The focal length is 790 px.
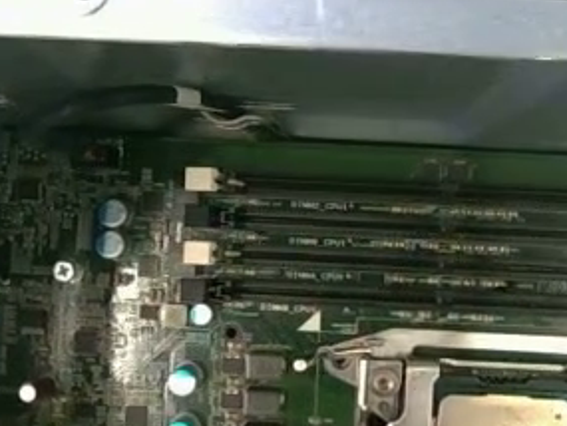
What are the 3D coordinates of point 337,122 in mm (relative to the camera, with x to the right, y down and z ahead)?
(14, -24, 207)

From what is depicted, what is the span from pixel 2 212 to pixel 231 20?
172 millimetres

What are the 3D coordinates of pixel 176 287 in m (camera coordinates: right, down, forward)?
(-0.031, 0.022, 0.232)

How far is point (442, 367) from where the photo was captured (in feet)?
0.73

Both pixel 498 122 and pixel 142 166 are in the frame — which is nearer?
pixel 498 122

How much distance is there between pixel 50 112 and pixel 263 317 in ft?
0.29

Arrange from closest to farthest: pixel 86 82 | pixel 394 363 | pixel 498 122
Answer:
pixel 86 82 → pixel 498 122 → pixel 394 363

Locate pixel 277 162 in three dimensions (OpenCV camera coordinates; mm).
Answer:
(-2, -15, 231)

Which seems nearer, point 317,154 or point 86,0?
point 86,0

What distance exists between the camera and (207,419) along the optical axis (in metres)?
0.23

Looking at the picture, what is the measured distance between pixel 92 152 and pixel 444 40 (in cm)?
16.8

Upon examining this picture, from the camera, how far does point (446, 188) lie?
0.23m

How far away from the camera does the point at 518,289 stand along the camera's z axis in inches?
8.90

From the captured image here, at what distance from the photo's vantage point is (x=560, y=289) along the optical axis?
226 millimetres

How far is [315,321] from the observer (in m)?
0.23

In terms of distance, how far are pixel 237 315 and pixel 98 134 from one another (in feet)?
0.22

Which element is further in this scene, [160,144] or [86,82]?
[160,144]

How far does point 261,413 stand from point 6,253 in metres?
0.09

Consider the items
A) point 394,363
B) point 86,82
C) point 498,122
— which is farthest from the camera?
point 394,363

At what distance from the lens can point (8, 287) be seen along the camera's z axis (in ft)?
0.77

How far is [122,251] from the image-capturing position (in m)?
0.23

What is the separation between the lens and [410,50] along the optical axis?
8.2cm

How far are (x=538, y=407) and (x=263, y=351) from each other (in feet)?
0.26
